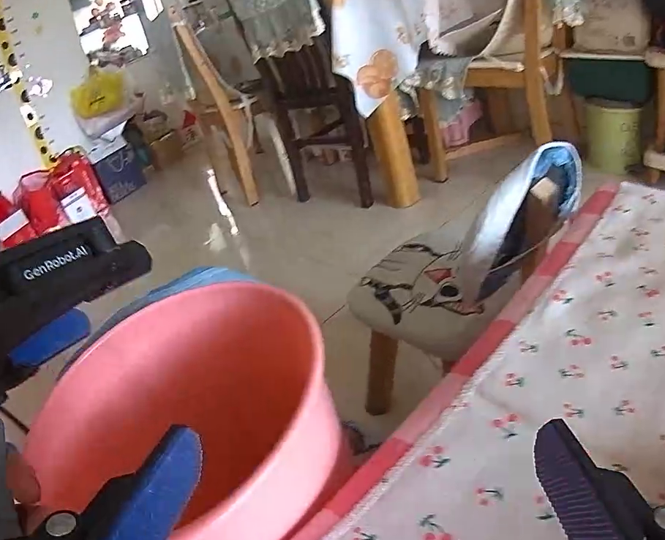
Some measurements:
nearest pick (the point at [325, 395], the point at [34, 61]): point at [325, 395]
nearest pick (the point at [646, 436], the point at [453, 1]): point at [646, 436]
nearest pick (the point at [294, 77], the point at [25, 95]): point at [294, 77]
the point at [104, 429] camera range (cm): 29.9
